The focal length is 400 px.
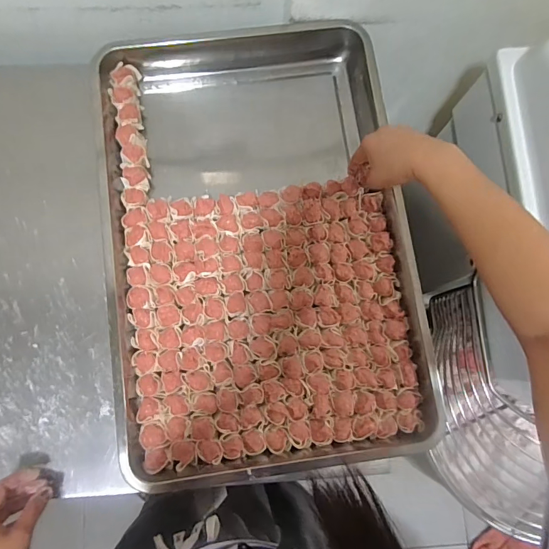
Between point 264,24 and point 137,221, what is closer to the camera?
point 137,221

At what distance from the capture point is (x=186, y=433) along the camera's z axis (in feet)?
1.538

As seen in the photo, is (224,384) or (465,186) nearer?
(465,186)

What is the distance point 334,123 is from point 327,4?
0.148 metres

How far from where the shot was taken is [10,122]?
576 millimetres

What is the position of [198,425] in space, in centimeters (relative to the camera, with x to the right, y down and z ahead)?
(-9.3, 18.7, 47.3)

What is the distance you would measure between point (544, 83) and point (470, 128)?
13.3cm

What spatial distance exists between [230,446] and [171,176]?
1.266ft

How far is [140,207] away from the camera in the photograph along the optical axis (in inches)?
20.78

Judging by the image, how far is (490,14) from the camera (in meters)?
0.622

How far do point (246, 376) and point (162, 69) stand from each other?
0.465 m

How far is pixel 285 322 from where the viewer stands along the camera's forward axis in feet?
1.654

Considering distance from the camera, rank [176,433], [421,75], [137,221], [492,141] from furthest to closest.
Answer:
[421,75], [492,141], [137,221], [176,433]

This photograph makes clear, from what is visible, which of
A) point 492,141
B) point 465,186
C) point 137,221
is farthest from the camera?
point 492,141

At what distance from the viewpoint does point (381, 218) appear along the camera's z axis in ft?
1.764

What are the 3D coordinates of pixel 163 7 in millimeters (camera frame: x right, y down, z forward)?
(-156, -371, 570)

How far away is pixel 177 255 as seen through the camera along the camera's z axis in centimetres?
52.0

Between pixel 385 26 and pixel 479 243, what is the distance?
1.364ft

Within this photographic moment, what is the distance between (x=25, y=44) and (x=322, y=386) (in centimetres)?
62.9

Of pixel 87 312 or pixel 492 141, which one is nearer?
pixel 87 312

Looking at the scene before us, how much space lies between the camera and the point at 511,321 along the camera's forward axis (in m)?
0.340

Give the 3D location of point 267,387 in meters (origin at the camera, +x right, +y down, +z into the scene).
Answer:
(-0.009, 0.143, 0.488)

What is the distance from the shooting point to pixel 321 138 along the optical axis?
1.985 ft
